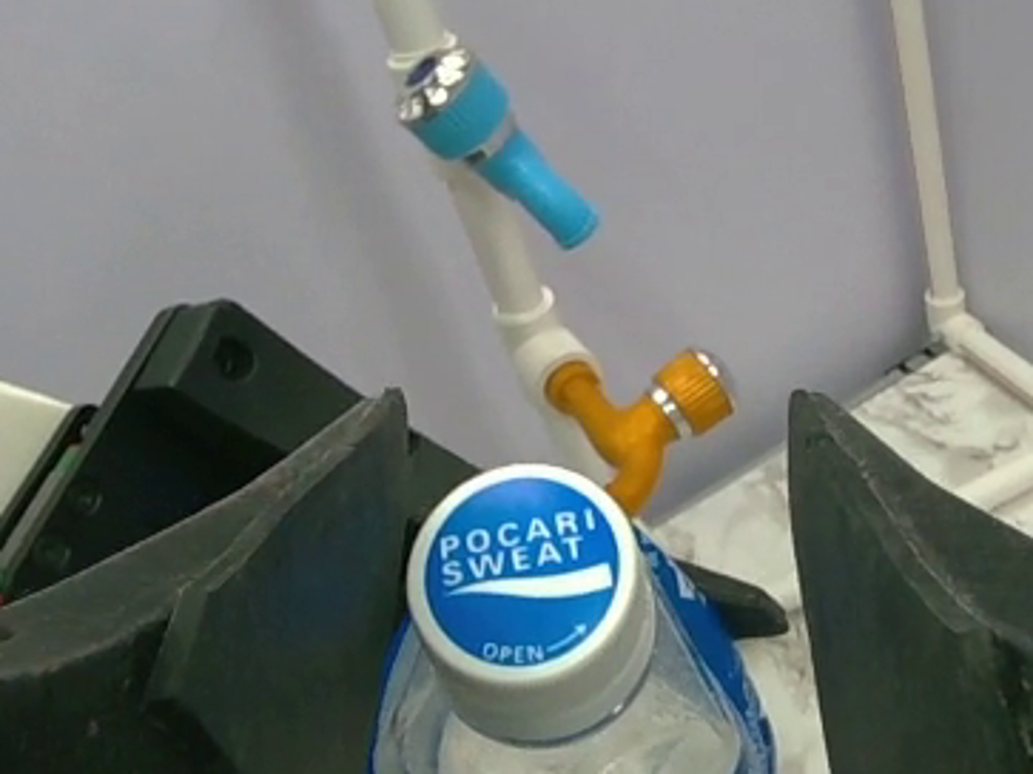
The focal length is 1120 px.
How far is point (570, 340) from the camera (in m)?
0.586
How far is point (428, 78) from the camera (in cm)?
41.0
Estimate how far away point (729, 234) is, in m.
0.863
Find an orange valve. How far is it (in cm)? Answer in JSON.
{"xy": [690, 396], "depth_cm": 52.7}
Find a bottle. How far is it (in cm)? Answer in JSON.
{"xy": [576, 738], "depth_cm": 14.7}
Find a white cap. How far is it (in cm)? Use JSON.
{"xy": [530, 596], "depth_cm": 13.7}
